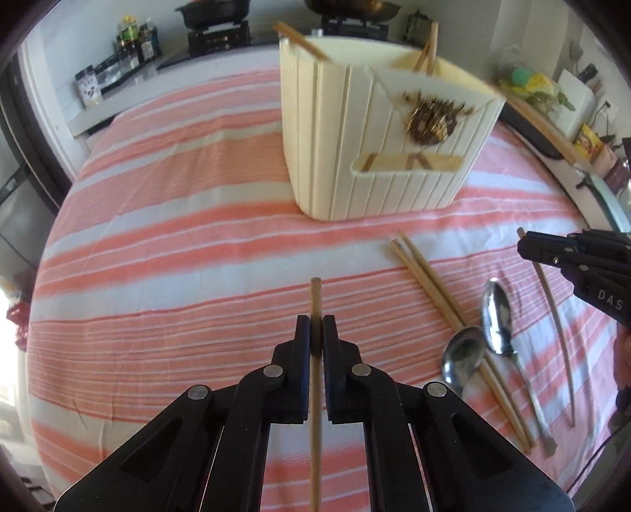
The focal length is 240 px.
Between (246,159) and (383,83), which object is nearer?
(383,83)

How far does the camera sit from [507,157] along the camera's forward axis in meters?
0.283

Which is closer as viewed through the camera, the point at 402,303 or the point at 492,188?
the point at 402,303

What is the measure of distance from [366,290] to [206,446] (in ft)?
0.450

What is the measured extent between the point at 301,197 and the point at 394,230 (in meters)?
0.079

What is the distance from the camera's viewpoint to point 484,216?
208 mm

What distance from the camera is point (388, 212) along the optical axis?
0.195 m

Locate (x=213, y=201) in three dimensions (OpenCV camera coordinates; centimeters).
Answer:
(-8.7, -5.2, 19.7)

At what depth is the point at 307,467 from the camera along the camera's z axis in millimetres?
104

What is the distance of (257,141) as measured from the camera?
24.4 centimetres

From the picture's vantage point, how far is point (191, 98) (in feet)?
1.092

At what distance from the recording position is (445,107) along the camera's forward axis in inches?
4.36

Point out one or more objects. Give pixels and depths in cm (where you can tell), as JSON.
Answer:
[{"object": "wooden chopstick", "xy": [315, 291]}, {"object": "white ribbed utensil holder", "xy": [378, 157], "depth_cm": 14.3}]

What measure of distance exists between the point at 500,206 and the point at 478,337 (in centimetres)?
18.6

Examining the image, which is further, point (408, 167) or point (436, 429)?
point (408, 167)

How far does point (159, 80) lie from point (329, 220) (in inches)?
19.76

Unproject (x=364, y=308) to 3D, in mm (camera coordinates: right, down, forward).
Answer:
(34, 32, 157)

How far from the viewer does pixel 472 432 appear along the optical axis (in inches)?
1.61
